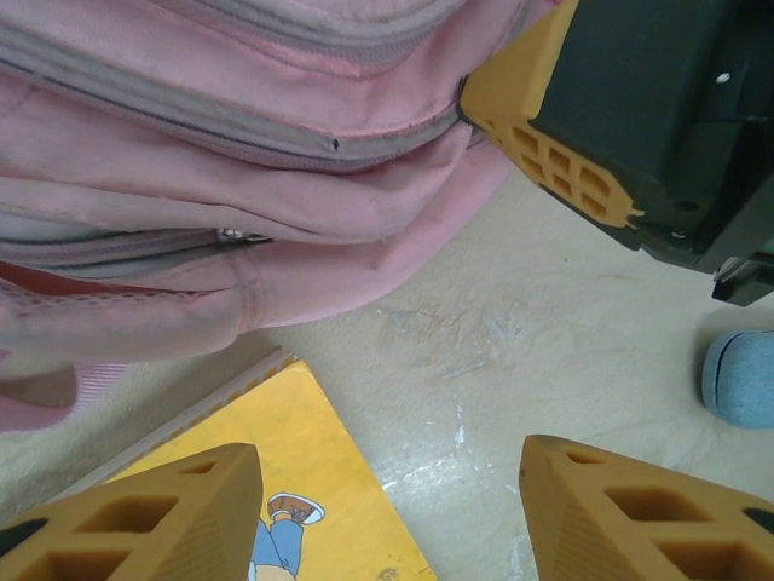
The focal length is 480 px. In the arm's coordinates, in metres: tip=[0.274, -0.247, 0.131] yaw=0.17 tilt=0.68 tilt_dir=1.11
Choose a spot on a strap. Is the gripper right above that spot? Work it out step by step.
Strap: at (19, 416)
Going straight down, the gripper lands at: (287, 401)
Offset right in the image ~ -0.088 m
Offset up in the image ~ -0.003 m
Image right, in the arm's axes = (cos(yaw), sin(yaw)) = (cos(0.17), sin(0.17)) = (0.986, 0.169)
Image up, in the arm's axes = (-sin(yaw), cos(yaw)) = (-0.169, 0.986)
Move = offset right * image right + offset up * image up = -0.088 * (0.986, 0.169) + (-0.003) * (-0.169, 0.986) = (-0.086, -0.018) m
Target = tip + move = (0.274, -0.247) + (-0.086, -0.018) = (0.188, -0.265) m
Length of the move = sqrt((-0.086)**2 + (-0.018)**2) = 0.088 m
Lined up (within 0.02 m)? 0.088 >= 0.02, so no
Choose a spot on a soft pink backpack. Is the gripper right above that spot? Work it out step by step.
Soft pink backpack: at (224, 168)
Going straight down, the gripper lands at: (287, 401)
Offset right in the image ~ -0.027 m
Offset up in the image ~ 0.071 m
Image right, in the arm's axes = (cos(yaw), sin(yaw)) = (cos(0.17), sin(0.17)) = (0.986, 0.169)
Image up, in the arm's axes = (-sin(yaw), cos(yaw)) = (-0.169, 0.986)
Move = offset right * image right + offset up * image up = -0.027 * (0.986, 0.169) + 0.071 * (-0.169, 0.986) = (-0.039, 0.065) m
Target = tip + move = (0.274, -0.247) + (-0.039, 0.065) = (0.235, -0.182) m
Length of the move = sqrt((-0.039)**2 + 0.065**2) = 0.076 m
Lined up (within 0.02 m)? 0.076 >= 0.02, so no
